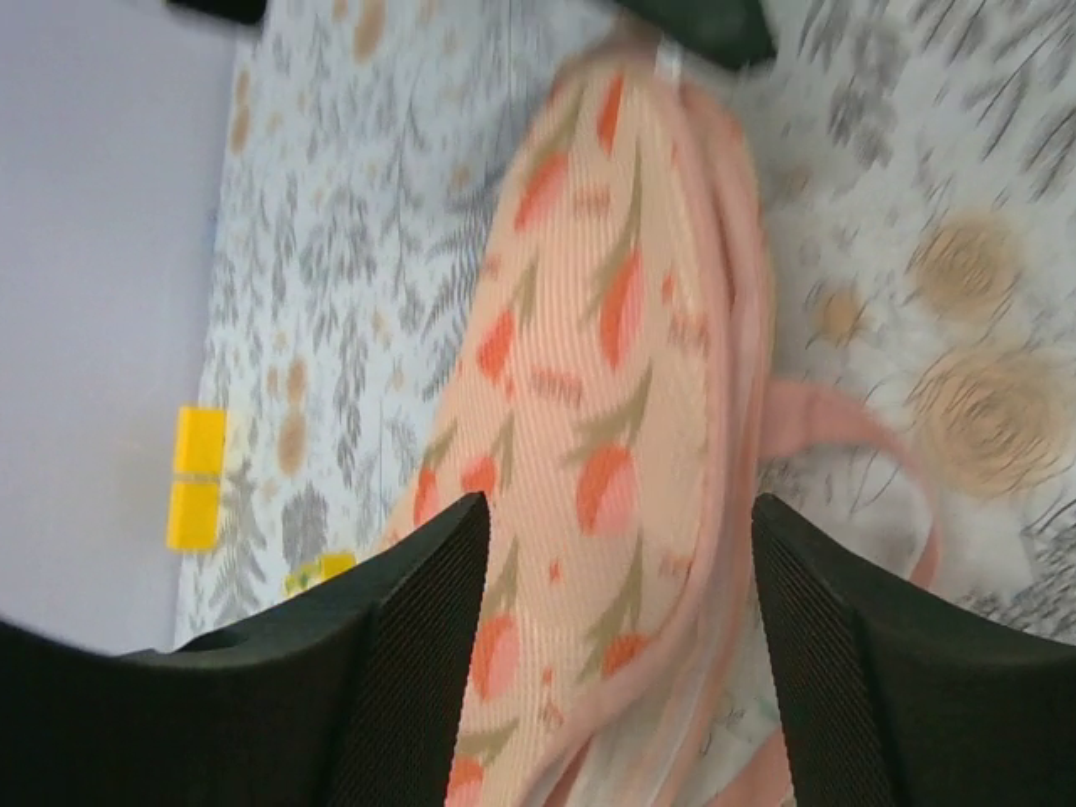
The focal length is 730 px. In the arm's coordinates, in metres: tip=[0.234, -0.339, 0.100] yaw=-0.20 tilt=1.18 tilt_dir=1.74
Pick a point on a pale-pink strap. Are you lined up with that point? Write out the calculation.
Pale-pink strap: at (859, 441)
Spot straight below the gripper: (686, 505)
Error right in the image ~ 0.012 m
Error up in the image ~ 0.021 m
Image right, in the arm's axes = (cos(yaw), sin(yaw)) = (cos(-0.20), sin(-0.20)) = (0.980, -0.199)
Image up, in the arm's axes = (-sin(yaw), cos(yaw)) = (0.199, 0.980)
Move = error right * image right + error up * image up = 0.012 * (0.980, -0.199) + 0.021 * (0.199, 0.980) = (0.016, 0.018) m
Target = tip + move = (0.234, -0.339) + (0.016, 0.018) = (0.250, -0.321) m
Length of the move = sqrt(0.016**2 + 0.018**2) = 0.024 m
Lined up (within 0.02 m)? 0.024 >= 0.02, so no
